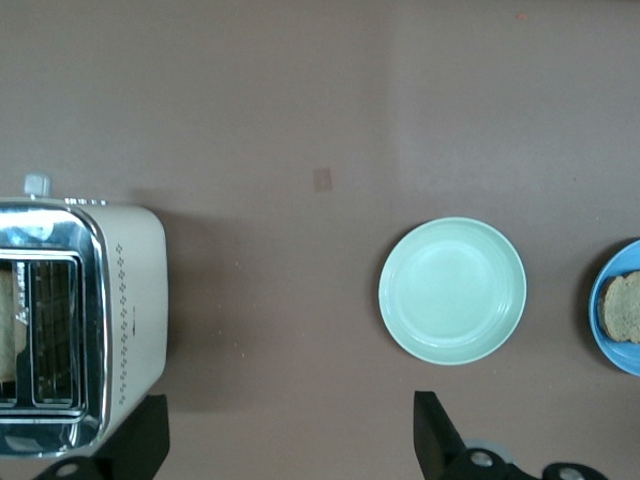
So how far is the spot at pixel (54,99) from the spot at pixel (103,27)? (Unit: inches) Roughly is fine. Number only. 5
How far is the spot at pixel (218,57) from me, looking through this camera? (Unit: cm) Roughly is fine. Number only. 55
